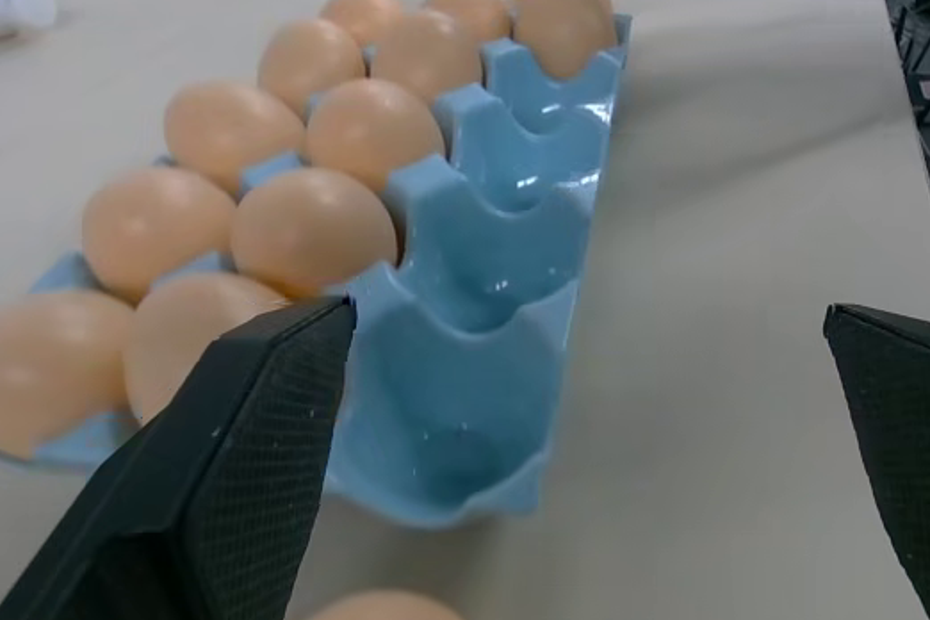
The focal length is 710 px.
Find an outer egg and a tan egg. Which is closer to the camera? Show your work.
Outer egg: at (369, 129), depth ≈ 22.3 cm
Tan egg: at (48, 351), depth ≈ 15.4 cm
Comparison: 15.4 < 22.3
Answer: tan egg
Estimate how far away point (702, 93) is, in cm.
30.8
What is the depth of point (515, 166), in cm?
24.2
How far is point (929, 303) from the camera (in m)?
0.200
